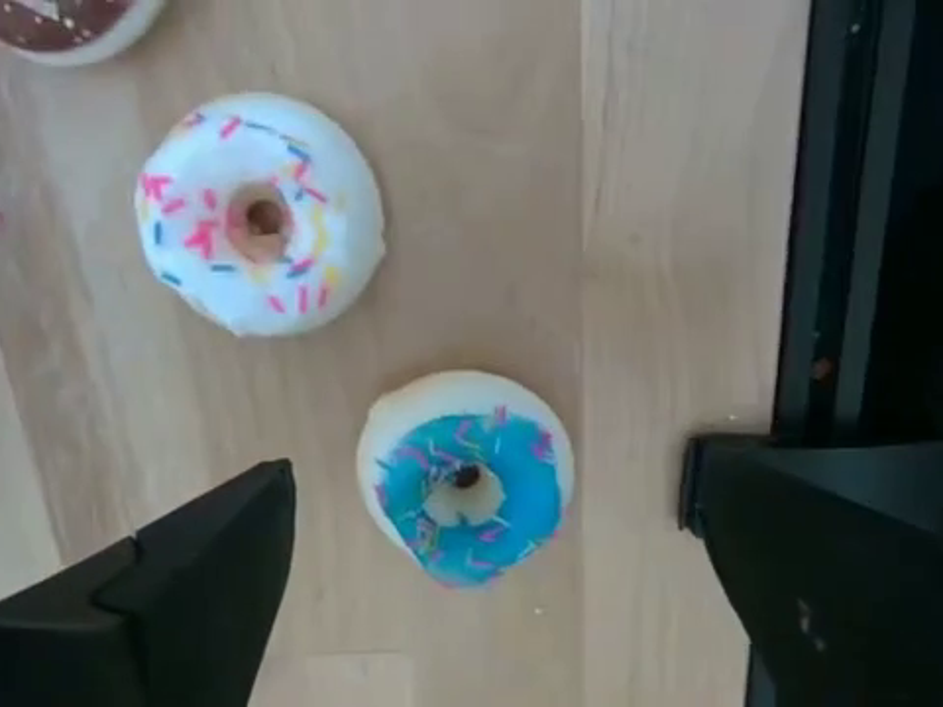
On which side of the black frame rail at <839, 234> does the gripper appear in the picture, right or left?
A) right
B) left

B

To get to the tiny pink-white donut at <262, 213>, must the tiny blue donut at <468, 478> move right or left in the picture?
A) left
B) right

A

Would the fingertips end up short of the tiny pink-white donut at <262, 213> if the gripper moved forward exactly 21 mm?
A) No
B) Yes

B

